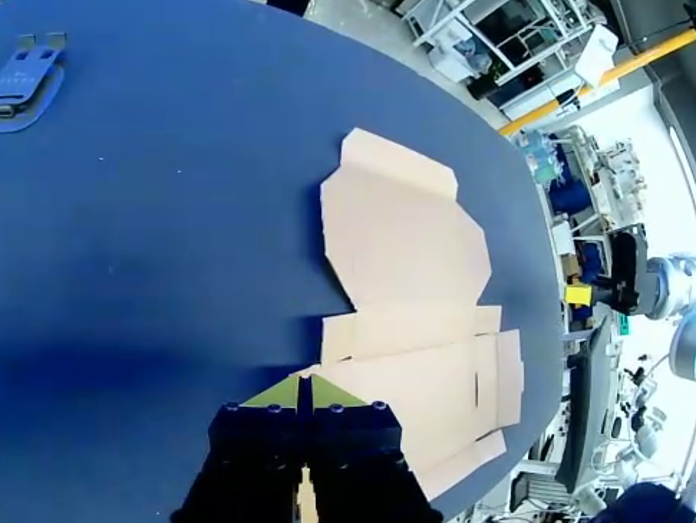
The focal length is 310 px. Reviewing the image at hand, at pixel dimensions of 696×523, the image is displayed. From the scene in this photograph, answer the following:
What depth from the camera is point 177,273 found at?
0.571 ft

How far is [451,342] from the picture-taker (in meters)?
0.315

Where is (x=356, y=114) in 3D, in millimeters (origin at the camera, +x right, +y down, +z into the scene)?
(14, -166, 314)

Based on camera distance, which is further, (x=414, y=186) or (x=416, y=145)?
(x=416, y=145)

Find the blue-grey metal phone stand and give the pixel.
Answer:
[23, 78]

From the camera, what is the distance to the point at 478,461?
29.6 centimetres

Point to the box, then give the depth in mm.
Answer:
(414,288), 293 mm

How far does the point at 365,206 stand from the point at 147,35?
28.6 cm

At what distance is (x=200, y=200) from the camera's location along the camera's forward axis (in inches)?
7.62

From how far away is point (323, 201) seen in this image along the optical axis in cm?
23.5

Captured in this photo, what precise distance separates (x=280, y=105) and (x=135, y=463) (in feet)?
1.036

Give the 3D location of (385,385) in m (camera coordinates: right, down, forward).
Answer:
(0.035, 0.108, 0.250)

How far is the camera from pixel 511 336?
0.362m

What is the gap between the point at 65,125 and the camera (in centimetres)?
13.5

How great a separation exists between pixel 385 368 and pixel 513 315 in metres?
0.288

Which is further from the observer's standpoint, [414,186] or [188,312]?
[414,186]

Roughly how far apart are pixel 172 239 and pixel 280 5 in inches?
44.20

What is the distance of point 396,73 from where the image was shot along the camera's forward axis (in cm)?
40.2
